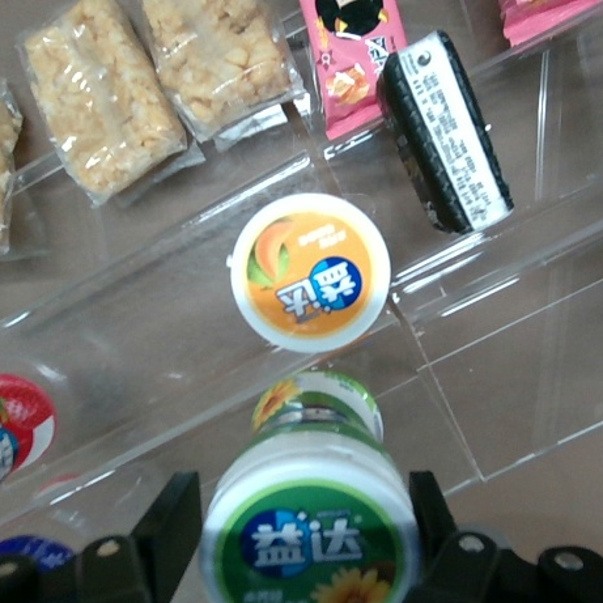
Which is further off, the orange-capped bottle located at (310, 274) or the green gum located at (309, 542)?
The orange-capped bottle
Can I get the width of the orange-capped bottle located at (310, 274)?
0.055 m
